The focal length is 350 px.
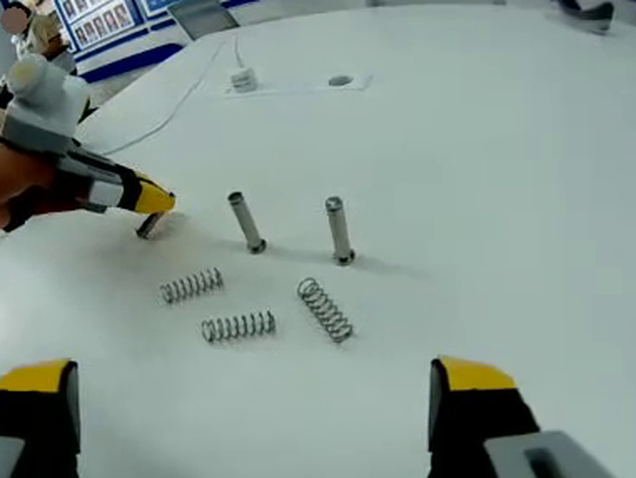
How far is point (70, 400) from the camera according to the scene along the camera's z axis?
75 mm

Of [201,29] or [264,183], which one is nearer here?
[264,183]

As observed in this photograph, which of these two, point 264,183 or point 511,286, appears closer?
point 511,286

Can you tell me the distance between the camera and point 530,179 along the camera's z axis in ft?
0.940

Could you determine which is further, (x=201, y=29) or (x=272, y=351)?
(x=201, y=29)

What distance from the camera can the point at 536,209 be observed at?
262 mm

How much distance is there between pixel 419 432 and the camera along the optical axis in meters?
0.173

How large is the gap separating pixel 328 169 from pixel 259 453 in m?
0.270

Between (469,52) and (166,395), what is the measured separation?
0.643 meters

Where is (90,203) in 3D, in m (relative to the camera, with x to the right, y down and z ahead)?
(-0.195, -0.027, 0.257)

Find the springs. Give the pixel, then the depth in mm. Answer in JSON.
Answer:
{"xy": [241, 325], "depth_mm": 246}

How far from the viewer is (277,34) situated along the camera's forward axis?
832mm

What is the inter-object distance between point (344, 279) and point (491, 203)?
0.477 ft

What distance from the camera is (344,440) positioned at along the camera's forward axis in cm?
17.9

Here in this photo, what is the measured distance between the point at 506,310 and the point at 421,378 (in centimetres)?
7.5

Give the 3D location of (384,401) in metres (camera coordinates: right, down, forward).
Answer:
(0.042, 0.096, 0.191)

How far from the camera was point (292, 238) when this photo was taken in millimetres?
300

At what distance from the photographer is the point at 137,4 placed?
2.114 meters
